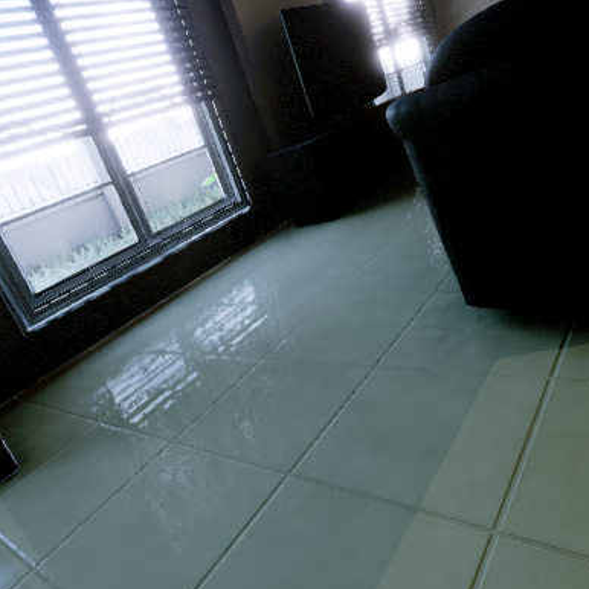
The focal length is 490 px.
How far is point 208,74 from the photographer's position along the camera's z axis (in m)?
3.63

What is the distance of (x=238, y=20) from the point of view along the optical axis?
3763 millimetres

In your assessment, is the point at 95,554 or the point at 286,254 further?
the point at 286,254

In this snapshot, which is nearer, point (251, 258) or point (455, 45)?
point (455, 45)

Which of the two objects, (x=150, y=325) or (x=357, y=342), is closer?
(x=357, y=342)

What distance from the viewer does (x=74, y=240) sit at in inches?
359

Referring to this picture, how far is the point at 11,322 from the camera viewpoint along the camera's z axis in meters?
2.47

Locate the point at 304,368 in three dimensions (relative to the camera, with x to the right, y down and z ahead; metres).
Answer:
(0.03, 0.27, 1.75)

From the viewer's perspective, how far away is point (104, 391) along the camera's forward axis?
2.15 m

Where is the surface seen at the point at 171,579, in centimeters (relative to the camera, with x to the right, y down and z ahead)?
(-27, 63, 106)

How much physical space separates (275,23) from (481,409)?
388 centimetres

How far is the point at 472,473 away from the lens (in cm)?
108

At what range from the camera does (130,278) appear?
3008mm

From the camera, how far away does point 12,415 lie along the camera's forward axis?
2244 mm

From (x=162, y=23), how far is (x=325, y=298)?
8.01ft

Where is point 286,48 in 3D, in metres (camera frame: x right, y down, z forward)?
(-0.09, -2.12, 4.20)

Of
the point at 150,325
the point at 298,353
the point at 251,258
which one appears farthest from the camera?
the point at 251,258

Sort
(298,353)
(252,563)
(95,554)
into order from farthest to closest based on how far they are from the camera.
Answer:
(298,353)
(95,554)
(252,563)

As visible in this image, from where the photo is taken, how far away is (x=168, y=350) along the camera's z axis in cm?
236

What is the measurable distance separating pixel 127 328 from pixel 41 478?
137 cm

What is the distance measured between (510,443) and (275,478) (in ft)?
1.85

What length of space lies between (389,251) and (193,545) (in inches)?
72.7

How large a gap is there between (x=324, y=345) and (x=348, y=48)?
11.2 feet
